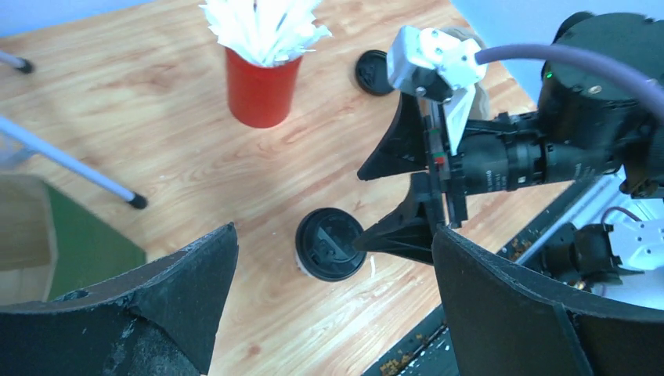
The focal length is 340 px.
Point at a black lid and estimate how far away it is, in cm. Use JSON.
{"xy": [328, 229], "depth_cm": 41.0}
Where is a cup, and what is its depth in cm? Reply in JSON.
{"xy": [261, 86], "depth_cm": 45.9}
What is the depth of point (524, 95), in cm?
75.7
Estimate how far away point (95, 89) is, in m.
0.513
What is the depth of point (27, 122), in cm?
47.3
